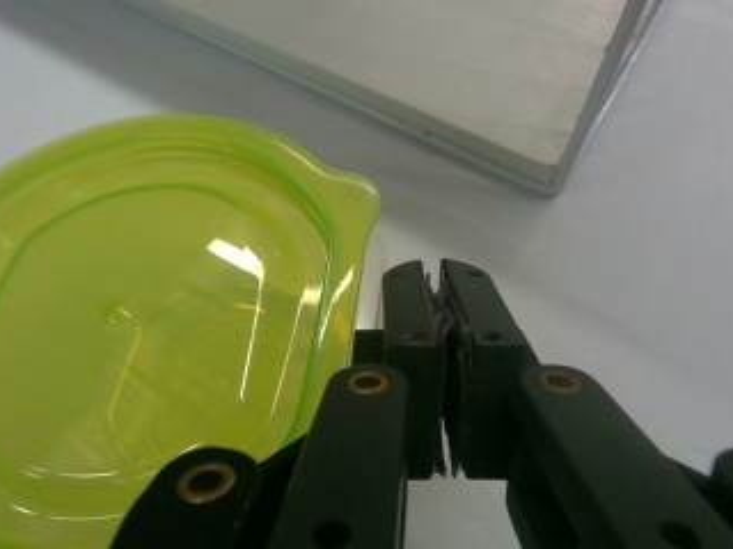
How far is the container near [120, 332] from where the picture was taken? Roughly is fine.
approximately 16cm
How far is the spot at [51, 122] from where the picture was taken? Roughly is fine.
approximately 22cm
How far is the spot at [5, 387] from where the picture was taken? Roughly is fine.
approximately 15cm
How far is the spot at [651, 90] from where the picture was taken? Roughly is fine.
approximately 20cm
How far is the spot at [58, 179] from where the picture was taken? Roughly is fine.
approximately 19cm
